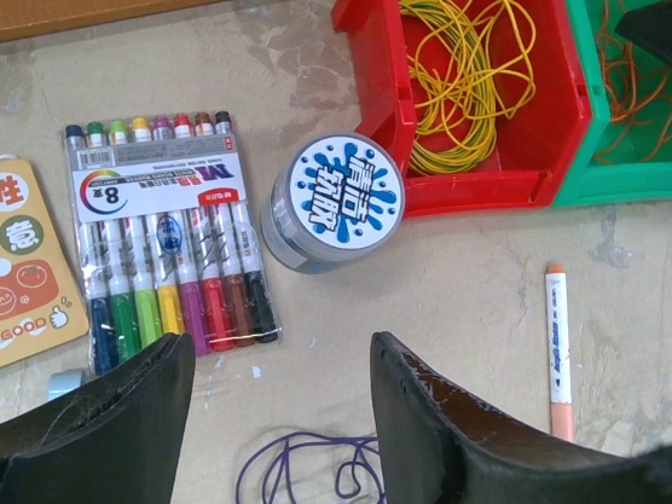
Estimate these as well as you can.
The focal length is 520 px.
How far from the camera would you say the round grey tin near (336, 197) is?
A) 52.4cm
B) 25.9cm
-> B)
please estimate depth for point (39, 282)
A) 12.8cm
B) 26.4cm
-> B)
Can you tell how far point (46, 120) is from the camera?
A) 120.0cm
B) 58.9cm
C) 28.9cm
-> C)
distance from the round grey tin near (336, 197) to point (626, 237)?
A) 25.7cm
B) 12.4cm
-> A)
